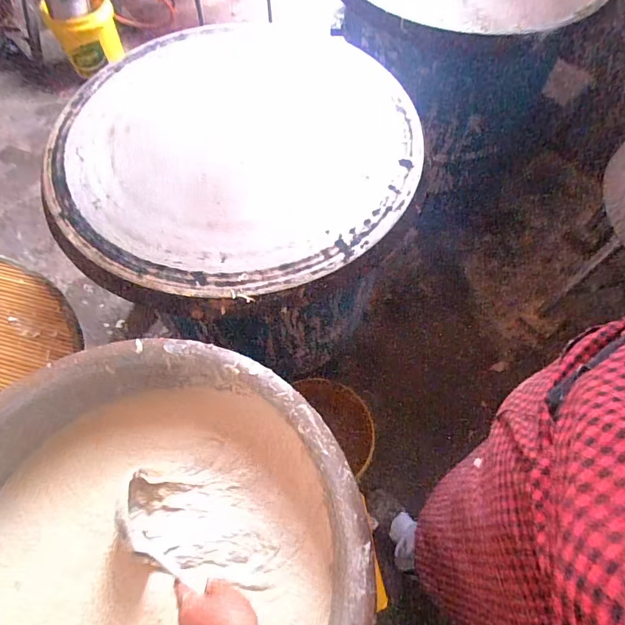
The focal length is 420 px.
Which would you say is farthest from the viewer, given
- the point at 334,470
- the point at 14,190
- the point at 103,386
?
the point at 14,190

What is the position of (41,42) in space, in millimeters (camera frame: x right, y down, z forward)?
(-1244, -1239, 1929)

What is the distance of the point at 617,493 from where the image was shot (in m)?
0.159

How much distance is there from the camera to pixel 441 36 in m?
0.918

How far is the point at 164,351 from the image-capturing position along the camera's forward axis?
581mm

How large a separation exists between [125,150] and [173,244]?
9.09 inches

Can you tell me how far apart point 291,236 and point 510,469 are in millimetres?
422

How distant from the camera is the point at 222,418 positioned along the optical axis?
615 mm

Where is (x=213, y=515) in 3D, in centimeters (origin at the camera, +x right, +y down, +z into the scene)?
(-13.3, 27.1, 56.0)

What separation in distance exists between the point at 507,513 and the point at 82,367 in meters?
0.528

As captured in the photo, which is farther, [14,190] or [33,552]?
[14,190]

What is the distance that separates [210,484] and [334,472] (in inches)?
7.34

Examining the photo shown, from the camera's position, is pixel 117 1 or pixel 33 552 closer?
pixel 33 552

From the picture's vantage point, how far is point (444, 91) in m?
1.043

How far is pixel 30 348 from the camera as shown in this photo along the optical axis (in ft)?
2.443

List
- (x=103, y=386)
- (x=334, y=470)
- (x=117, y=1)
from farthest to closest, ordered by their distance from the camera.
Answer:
(x=117, y=1)
(x=103, y=386)
(x=334, y=470)

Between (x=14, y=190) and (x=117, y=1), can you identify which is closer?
(x=14, y=190)

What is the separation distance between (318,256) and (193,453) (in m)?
0.334

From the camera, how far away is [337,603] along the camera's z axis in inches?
19.06

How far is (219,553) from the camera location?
542 millimetres

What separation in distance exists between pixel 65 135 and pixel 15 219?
1094 mm

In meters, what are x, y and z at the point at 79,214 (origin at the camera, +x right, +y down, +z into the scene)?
(-0.356, -0.150, 0.642)

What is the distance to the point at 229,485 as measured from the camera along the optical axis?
1.909 ft
